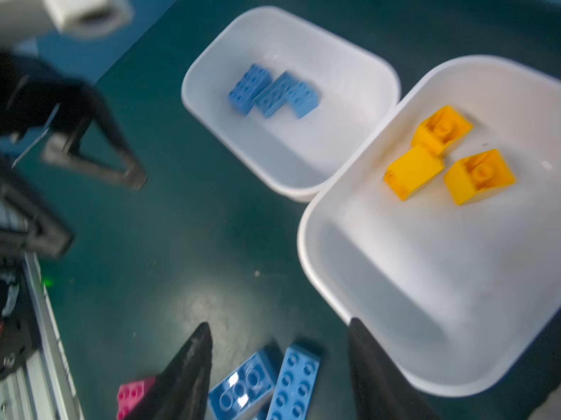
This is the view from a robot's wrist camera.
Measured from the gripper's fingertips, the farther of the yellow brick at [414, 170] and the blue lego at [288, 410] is the yellow brick.
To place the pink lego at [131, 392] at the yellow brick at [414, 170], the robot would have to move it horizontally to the right in the image.
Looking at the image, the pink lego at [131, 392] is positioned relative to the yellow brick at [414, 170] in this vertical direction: down.
